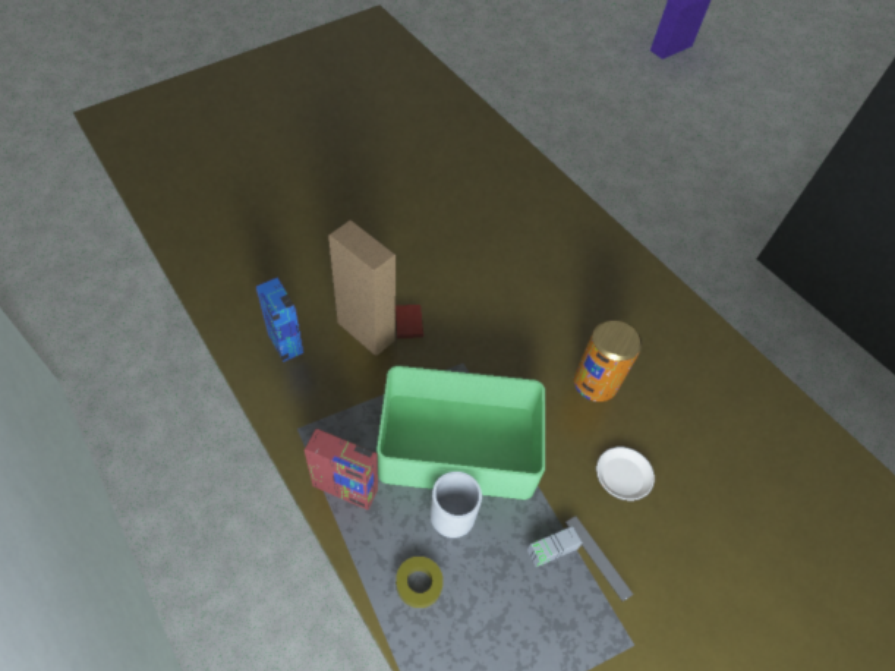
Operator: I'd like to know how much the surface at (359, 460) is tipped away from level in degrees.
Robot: 0°.
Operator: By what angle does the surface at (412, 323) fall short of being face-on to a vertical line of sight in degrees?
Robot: 0°.
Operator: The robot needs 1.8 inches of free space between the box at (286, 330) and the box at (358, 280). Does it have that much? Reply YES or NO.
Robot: YES.
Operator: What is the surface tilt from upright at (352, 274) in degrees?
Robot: 0°.
